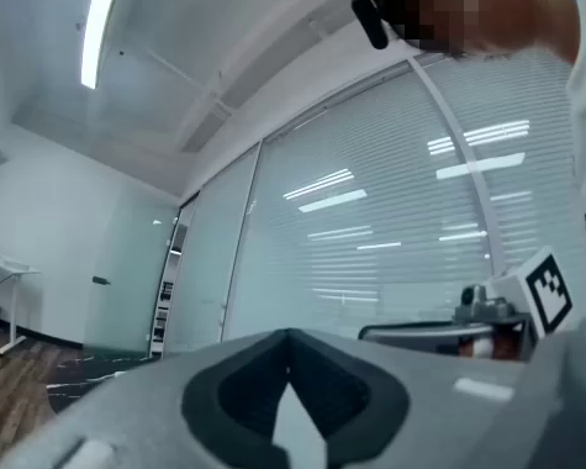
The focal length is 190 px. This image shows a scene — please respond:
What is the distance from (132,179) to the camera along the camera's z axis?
1.97 meters

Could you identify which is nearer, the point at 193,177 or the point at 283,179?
the point at 283,179

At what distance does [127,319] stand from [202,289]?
169.8 centimetres

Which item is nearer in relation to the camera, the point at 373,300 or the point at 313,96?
the point at 373,300

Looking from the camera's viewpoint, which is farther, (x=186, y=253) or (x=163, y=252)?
(x=163, y=252)

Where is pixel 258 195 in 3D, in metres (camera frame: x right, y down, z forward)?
(-0.209, -0.239, 1.108)

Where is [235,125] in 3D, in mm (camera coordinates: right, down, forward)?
(-652, -1268, 1913)

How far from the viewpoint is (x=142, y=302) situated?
1932 millimetres

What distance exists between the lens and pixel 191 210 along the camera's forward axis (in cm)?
247.3

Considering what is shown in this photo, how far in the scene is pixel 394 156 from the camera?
0.63 m

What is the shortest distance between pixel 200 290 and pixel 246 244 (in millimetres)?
565

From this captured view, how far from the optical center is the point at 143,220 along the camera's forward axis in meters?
2.07

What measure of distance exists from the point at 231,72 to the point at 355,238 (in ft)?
6.92

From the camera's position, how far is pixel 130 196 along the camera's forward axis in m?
1.94

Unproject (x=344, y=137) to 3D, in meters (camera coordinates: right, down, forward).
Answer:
(0.249, -0.459, 0.819)

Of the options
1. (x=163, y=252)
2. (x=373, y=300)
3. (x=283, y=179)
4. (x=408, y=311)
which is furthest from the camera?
(x=163, y=252)

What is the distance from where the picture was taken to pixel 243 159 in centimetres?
143.9

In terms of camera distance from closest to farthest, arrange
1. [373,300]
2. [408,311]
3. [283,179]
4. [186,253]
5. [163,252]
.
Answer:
[408,311] → [373,300] → [283,179] → [186,253] → [163,252]

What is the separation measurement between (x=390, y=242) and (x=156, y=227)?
9.051 feet

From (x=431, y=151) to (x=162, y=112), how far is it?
10.568 ft

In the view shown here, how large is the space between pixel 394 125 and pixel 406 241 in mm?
498

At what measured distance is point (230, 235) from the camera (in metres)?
1.17

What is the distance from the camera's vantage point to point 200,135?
2.47 meters
